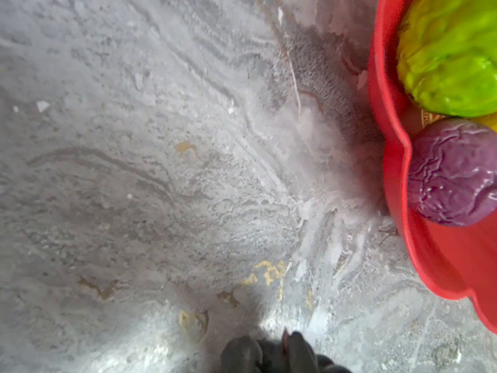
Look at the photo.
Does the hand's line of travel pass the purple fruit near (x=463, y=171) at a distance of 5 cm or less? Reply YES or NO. NO
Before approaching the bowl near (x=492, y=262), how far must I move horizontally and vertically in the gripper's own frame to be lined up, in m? Go 0.157 m right and 0.050 m down.
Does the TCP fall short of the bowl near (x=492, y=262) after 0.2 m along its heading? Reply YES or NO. NO
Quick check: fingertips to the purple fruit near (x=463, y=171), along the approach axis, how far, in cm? 7.6 cm along the approach axis.
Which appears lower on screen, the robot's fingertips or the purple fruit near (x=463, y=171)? The robot's fingertips are lower in the picture.
